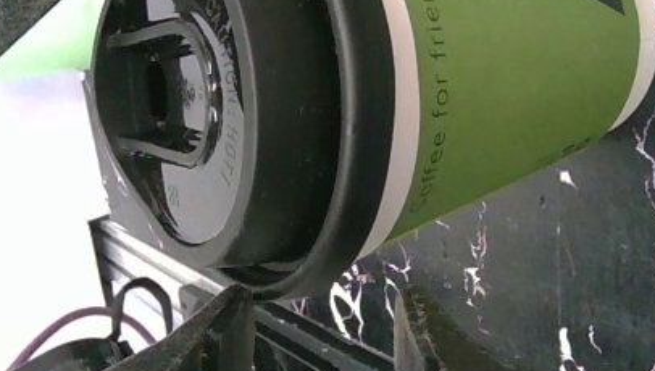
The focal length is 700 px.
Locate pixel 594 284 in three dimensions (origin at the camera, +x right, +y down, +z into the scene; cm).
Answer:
(8.5, 3.2, 21.8)

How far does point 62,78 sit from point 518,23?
0.582m

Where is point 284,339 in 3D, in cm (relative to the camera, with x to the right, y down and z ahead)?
(-2.5, 9.0, 40.6)

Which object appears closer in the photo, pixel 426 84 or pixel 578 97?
pixel 426 84

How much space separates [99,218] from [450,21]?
61.7 cm

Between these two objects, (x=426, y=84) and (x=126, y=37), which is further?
(x=126, y=37)

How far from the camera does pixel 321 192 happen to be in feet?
0.414

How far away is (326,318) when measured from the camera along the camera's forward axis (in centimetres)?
36.2

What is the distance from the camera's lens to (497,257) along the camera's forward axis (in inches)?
9.86

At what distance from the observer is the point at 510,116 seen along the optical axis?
0.145m

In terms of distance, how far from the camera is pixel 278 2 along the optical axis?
0.119 metres

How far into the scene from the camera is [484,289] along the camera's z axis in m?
0.260

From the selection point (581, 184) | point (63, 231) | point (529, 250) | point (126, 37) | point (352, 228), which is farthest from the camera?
point (63, 231)

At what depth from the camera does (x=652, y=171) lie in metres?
0.193

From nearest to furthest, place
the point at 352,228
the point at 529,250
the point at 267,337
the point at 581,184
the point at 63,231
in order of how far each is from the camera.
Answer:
the point at 352,228 → the point at 581,184 → the point at 529,250 → the point at 267,337 → the point at 63,231

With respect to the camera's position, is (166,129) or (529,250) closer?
(166,129)

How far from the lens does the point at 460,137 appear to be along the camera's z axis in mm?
136

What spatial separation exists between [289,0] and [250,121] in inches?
0.85

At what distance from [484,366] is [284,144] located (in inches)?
1.95

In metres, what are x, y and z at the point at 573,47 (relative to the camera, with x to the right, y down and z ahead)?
(0.055, -0.031, 0.155)

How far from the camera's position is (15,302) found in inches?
25.75

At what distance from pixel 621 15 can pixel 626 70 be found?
14mm

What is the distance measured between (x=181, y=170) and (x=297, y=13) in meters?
0.044
